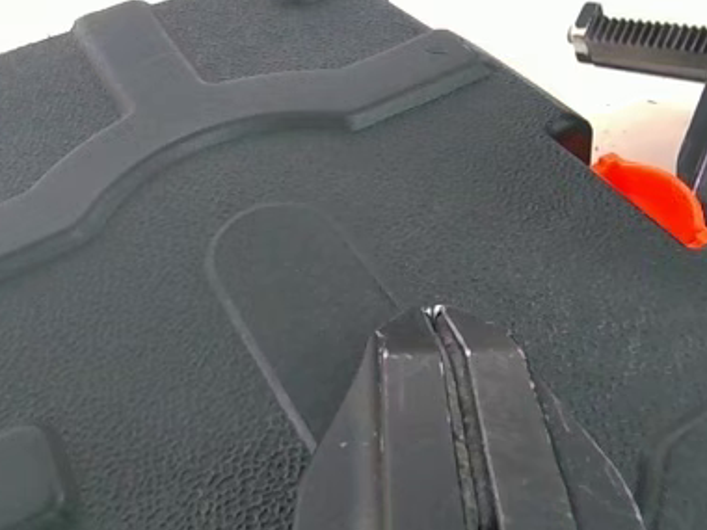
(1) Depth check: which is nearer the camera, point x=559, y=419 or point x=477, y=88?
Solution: point x=559, y=419
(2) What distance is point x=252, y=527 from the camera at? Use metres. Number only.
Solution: 0.099
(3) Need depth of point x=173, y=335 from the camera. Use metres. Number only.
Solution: 0.122
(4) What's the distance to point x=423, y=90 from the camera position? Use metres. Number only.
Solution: 0.156
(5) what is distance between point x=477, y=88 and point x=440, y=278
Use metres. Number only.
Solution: 0.053
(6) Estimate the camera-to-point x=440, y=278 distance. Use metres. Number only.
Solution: 0.125
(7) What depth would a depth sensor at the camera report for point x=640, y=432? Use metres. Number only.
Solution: 0.105
